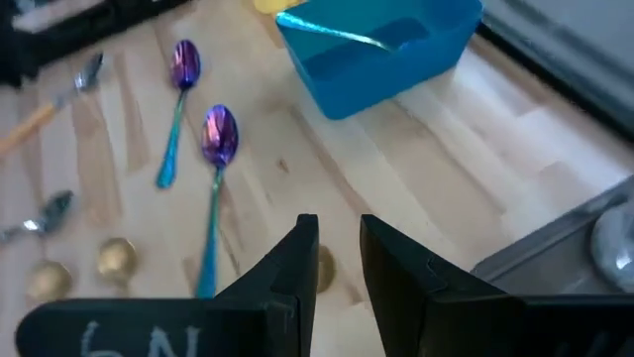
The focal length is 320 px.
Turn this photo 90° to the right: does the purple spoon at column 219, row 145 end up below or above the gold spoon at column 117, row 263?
Below
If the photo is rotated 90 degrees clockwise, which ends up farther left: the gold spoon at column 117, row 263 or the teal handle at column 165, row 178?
The gold spoon
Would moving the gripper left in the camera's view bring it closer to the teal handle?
Yes
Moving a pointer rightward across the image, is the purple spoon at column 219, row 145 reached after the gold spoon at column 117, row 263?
Yes
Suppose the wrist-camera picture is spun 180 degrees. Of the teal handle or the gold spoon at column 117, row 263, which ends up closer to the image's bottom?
The teal handle
